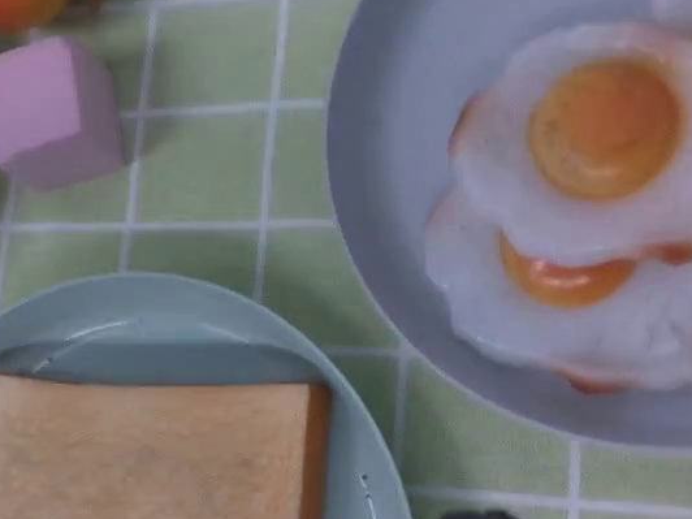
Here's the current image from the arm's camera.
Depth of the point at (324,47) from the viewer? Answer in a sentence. From the lens, the point at (324,47) is about 0.381 m away.
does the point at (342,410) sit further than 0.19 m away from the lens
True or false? True
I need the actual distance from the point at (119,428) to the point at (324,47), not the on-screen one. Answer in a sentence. The vector from the point at (119,428) to the point at (324,47) has a length of 0.137 m.
